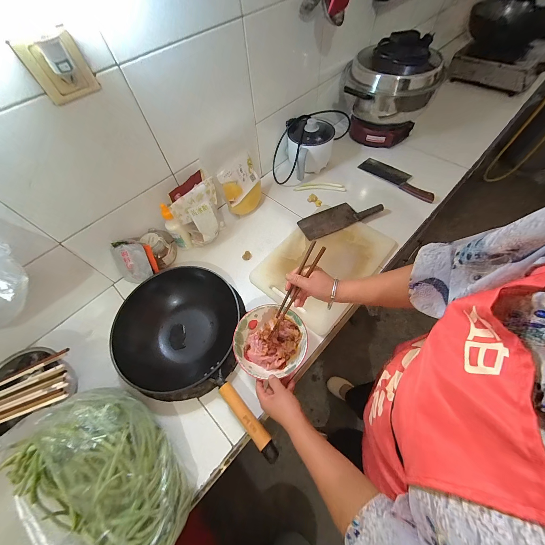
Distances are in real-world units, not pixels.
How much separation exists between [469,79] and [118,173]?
1.54 metres

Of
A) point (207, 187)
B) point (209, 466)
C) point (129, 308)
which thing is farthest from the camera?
point (207, 187)

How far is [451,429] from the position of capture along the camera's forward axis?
0.22 meters

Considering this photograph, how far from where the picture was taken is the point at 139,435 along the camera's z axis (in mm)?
449

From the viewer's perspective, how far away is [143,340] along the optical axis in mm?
568

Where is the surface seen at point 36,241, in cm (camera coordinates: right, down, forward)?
(-53.3, -6.9, 52.7)

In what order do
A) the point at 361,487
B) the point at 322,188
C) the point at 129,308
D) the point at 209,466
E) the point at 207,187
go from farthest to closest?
the point at 322,188 > the point at 207,187 > the point at 129,308 > the point at 209,466 > the point at 361,487

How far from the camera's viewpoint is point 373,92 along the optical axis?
2.554 feet

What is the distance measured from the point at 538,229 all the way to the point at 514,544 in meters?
0.26

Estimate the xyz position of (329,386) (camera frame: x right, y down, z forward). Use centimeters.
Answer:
(29.2, 58.3, 119.1)

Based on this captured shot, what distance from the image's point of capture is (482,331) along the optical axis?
0.24m

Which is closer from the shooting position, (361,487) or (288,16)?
(361,487)

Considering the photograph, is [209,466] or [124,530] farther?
[209,466]

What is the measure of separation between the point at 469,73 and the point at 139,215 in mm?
1552

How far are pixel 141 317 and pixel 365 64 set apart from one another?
42.66 inches

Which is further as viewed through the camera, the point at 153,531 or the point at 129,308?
the point at 129,308

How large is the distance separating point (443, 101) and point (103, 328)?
67.82 inches

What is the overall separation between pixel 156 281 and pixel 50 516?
462mm

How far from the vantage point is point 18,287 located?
1.389 feet

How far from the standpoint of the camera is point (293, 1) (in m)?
0.64

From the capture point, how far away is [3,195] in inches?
17.83

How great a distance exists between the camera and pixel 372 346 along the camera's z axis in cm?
130.8

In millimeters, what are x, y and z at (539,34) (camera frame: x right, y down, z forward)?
(1410, -1260, 1236)
